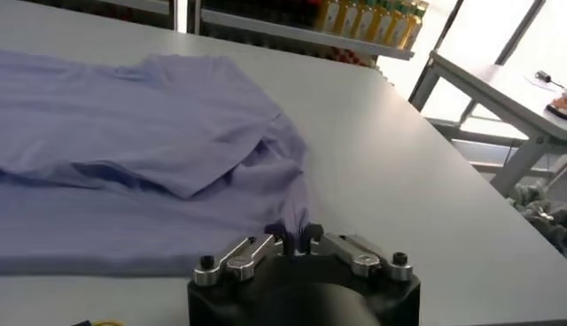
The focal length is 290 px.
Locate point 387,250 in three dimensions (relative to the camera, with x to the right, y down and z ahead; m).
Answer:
(0.091, 0.075, 0.264)

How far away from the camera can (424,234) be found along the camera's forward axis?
11.46 inches

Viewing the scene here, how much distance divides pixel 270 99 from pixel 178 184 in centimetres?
23.1

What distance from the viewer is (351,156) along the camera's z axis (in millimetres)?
377

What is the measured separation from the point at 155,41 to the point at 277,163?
384 mm

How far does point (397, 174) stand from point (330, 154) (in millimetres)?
88

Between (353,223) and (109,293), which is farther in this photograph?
(353,223)

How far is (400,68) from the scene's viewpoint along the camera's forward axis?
161.9 cm

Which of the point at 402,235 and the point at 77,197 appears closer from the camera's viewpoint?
the point at 77,197

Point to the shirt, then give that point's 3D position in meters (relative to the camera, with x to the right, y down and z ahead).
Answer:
(133,133), at (-0.161, -0.035, 0.306)

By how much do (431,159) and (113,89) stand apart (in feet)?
1.44

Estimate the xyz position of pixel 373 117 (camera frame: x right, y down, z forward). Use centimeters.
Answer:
(14.4, -8.2, 48.9)

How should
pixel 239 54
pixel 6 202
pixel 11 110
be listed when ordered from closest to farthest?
pixel 6 202
pixel 11 110
pixel 239 54

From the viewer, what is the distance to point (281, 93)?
479 millimetres

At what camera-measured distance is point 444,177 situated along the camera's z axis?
386 millimetres

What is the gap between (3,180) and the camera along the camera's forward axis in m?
0.23

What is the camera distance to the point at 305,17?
1116 mm

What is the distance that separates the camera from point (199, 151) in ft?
0.95
